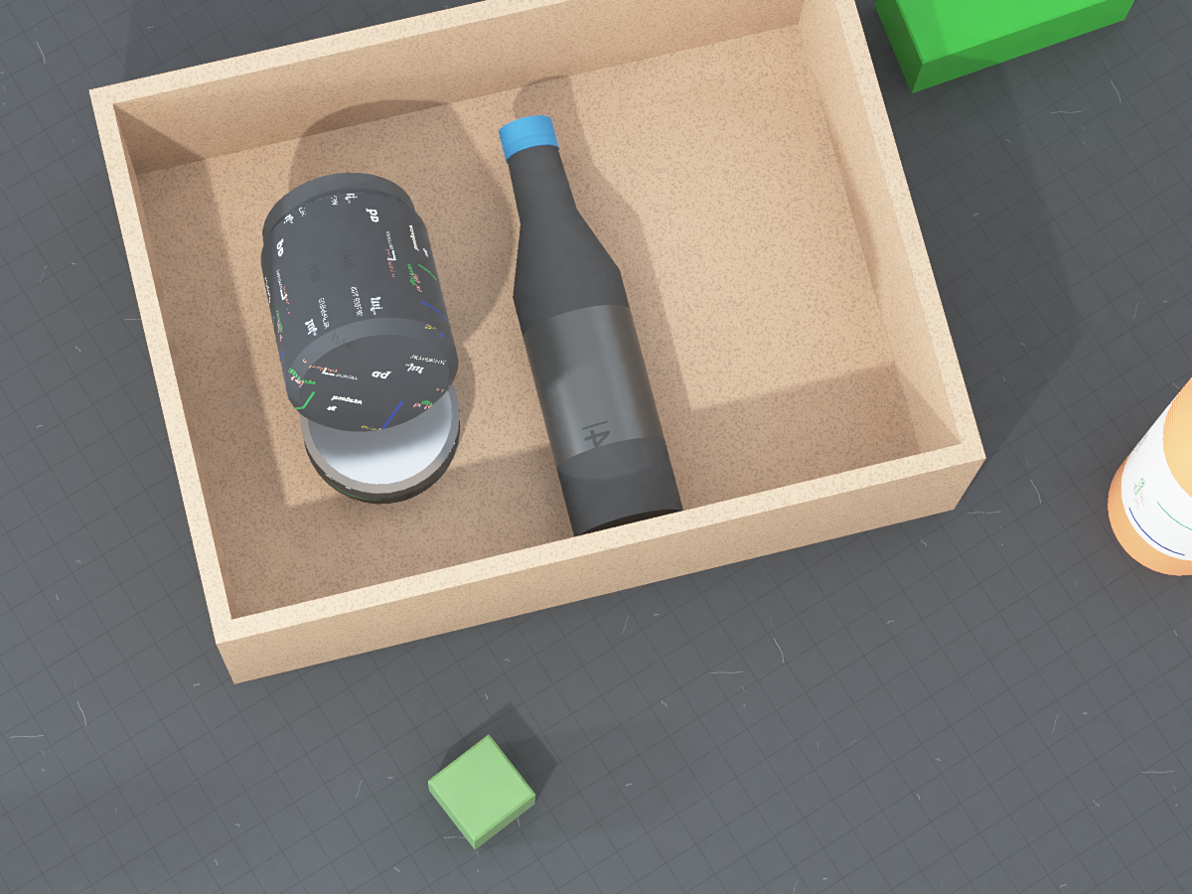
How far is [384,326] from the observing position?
1.662 metres

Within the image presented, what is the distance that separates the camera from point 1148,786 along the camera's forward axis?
176.0 cm

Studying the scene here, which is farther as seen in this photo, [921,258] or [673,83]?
[673,83]

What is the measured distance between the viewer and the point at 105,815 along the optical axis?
68.45 inches

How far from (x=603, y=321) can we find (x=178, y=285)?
0.241m

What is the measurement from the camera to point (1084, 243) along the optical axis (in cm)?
183.1

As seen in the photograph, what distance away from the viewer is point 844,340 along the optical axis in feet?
5.938

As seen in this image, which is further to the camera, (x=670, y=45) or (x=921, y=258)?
(x=670, y=45)

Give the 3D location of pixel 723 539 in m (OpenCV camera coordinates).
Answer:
(0.066, 0.048, 1.711)

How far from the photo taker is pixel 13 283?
71.09 inches

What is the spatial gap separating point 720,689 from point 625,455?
0.140 metres

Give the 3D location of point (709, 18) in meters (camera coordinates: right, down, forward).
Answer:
(0.062, -0.235, 1.807)

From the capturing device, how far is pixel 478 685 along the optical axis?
69.34 inches

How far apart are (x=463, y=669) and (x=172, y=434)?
21.4cm

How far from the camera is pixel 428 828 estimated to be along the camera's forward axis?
1.742m

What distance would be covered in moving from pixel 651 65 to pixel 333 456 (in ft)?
0.962
